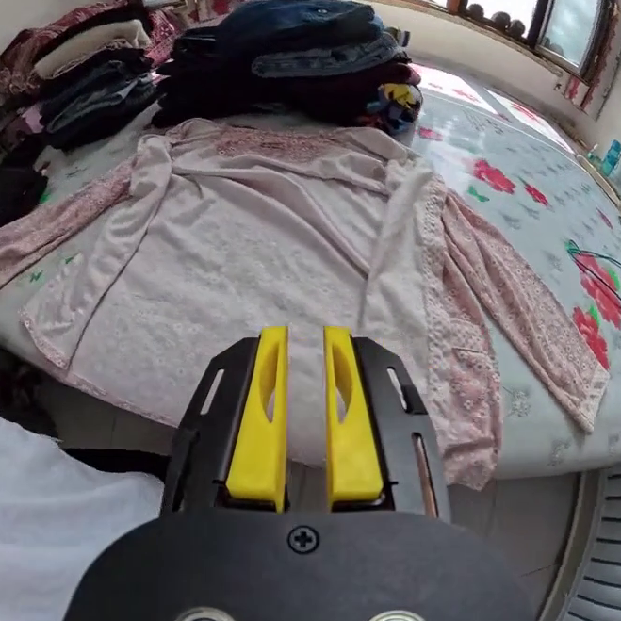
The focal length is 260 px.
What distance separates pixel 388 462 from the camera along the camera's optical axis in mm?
61

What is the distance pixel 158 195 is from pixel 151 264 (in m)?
0.148

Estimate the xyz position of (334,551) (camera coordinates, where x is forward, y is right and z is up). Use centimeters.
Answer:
(3.8, 0.5, -4.6)

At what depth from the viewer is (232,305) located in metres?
0.292

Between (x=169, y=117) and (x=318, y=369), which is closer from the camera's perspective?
(x=318, y=369)

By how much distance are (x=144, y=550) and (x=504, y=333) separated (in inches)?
15.36

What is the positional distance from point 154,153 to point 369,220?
454 millimetres

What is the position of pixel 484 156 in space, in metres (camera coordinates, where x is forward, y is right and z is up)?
(0.521, 0.433, 0.387)

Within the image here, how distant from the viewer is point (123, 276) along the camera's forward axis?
1.027 ft

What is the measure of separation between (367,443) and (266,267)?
276mm

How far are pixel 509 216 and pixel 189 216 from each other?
55.9cm

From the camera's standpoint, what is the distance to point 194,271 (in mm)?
310

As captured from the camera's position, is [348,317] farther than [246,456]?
Yes

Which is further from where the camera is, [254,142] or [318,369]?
[254,142]

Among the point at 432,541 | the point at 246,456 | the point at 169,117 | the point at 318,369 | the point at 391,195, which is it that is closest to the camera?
the point at 432,541

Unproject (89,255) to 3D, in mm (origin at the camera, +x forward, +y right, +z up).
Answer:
(335, -354, 98)

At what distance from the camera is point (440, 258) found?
1.110 feet

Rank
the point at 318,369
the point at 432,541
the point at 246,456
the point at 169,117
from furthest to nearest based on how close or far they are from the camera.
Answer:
the point at 169,117
the point at 318,369
the point at 246,456
the point at 432,541

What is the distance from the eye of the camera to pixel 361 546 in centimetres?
3.8

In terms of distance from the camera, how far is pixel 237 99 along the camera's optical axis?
514 mm

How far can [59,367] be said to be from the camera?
0.828ft

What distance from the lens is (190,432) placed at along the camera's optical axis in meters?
0.067

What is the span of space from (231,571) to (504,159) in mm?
862
